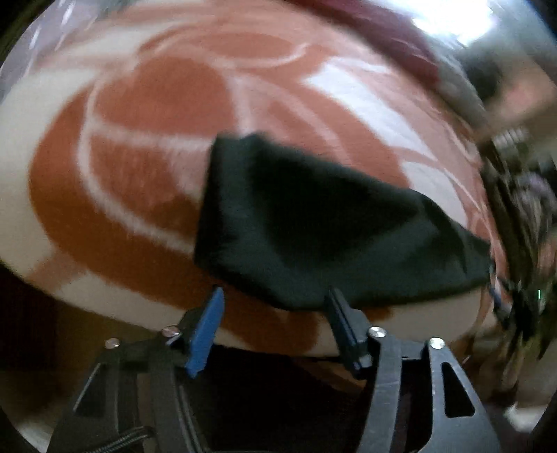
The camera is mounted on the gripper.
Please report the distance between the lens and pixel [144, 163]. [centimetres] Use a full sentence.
Pixel [144, 163] is at a depth of 15.5 centimetres.
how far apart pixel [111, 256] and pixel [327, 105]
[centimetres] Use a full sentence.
Pixel [327, 105] lies at a distance from pixel [111, 256] of about 31.6 centimetres.
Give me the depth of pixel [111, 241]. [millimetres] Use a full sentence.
Pixel [111, 241] sits 132 millimetres from the camera.
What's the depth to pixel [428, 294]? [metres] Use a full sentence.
From the viewpoint of this photo, pixel [428, 294] is 0.228 metres away.
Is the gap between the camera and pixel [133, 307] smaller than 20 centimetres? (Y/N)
Y
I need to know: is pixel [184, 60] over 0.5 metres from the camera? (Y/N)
N
